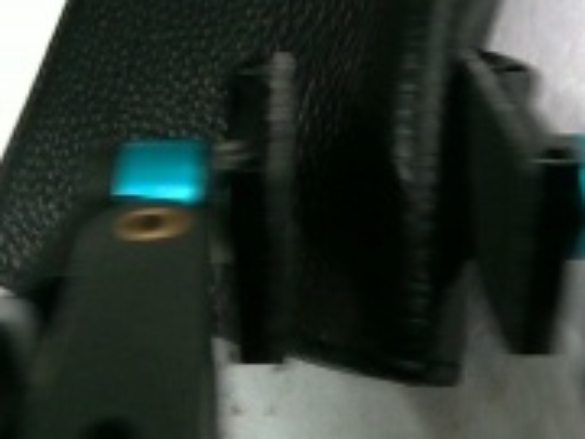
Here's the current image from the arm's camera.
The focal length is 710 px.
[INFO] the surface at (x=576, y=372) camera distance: 0.10 meters
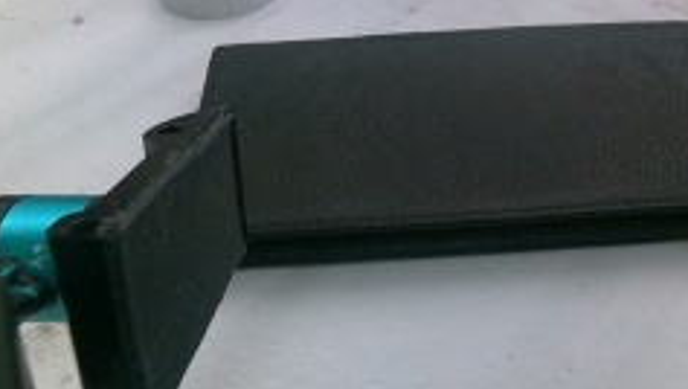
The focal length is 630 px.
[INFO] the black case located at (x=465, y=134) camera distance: 0.20 meters
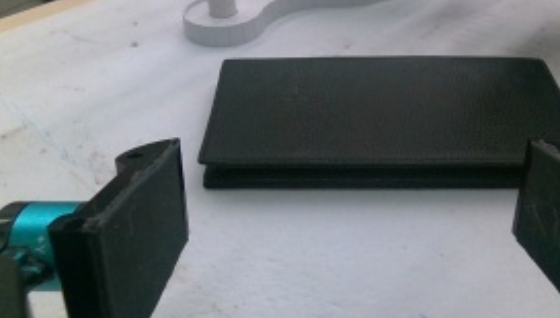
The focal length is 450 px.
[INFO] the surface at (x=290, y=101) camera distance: 0.24 meters
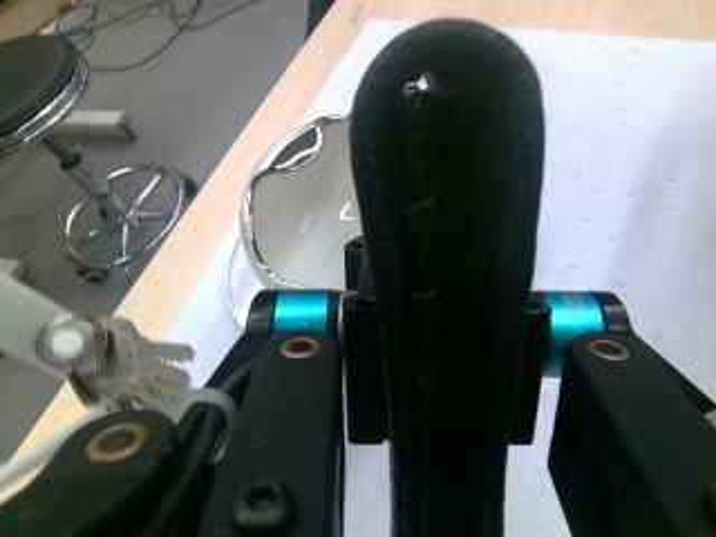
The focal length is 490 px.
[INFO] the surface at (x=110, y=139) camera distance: 1.67 meters
